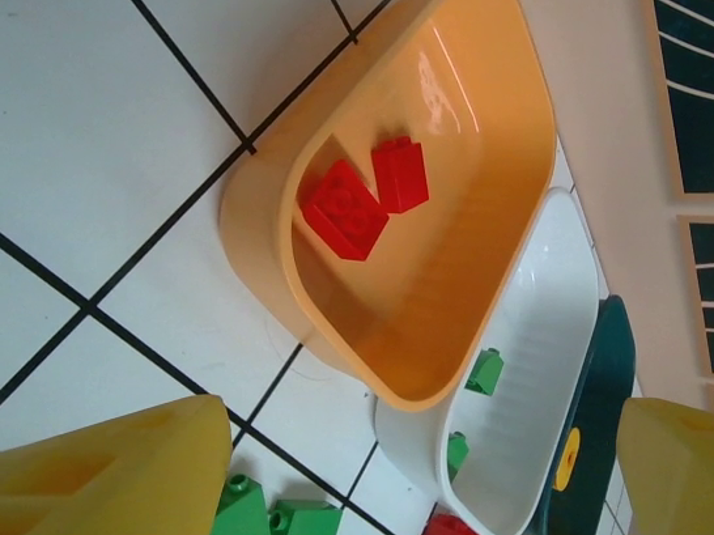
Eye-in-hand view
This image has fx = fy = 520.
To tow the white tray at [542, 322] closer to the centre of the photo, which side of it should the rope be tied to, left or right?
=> Left.
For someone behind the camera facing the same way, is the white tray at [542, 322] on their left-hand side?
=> No.
